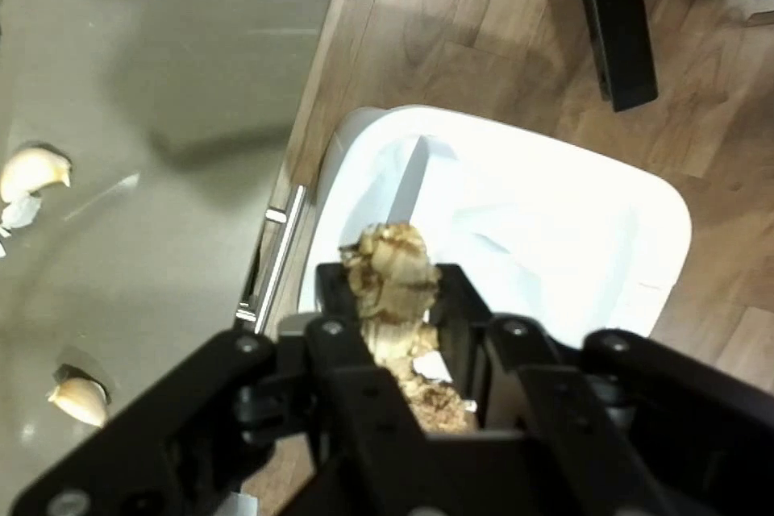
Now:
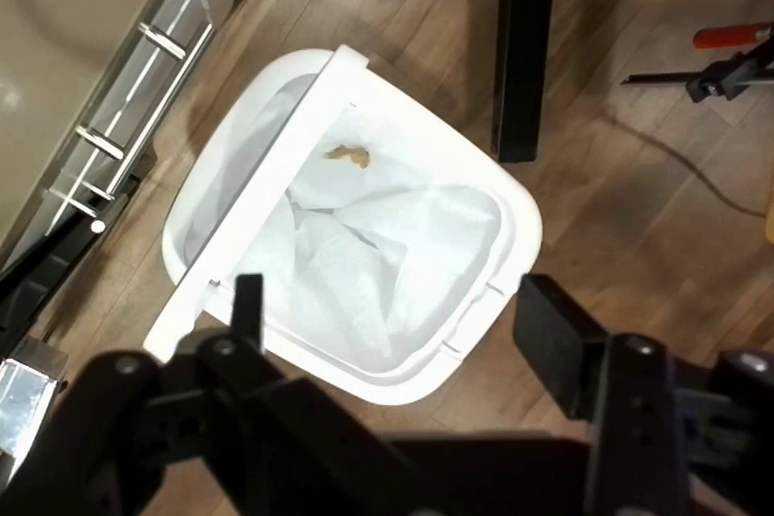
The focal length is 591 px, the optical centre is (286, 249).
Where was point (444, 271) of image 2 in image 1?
[587, 273]
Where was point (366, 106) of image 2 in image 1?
[461, 146]
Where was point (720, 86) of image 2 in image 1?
out of view
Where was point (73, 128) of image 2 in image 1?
hidden
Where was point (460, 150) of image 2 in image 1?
[574, 160]
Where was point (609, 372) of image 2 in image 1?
on the gripper
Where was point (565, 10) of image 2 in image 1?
out of view
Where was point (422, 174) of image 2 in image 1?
[538, 187]
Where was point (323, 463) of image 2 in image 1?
on the gripper
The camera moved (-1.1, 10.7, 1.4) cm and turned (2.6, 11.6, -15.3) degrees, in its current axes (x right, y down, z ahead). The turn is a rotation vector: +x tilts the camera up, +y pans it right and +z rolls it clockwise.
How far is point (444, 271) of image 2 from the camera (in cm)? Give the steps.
Match in image 1: (587, 273)
Lens distortion: small
With the camera's turn undone = (587, 273) rotated by (-2.6, -11.6, 15.3) degrees = (432, 355)
Parallax in y = 355 - 271 = 84 px
Pixels from centre = 355 - 249 = 106 px
Depth = (focal length * move down - pixels from centre * move ahead) / parallax = (591 * 10.7 - 106 * 1.4) / 84 = (6323.7 - 148.4) / 84 = 6175.3 / 84 = 73.5 cm
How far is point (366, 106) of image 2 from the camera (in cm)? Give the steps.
Match in image 1: (461, 146)
Lens distortion: small
With the camera's turn undone = (461, 146) rotated by (-2.6, -11.6, 15.3) degrees = (354, 209)
Parallax in y = 209 - 106 = 103 px
Pixels from centre = 209 - 249 = -40 px
Depth = (focal length * move down - pixels from centre * move ahead) / parallax = (591 * 10.7 - (-40) * 1.4) / 103 = (6323.7 - (-56)) / 103 = 6379.7 / 103 = 61.9 cm
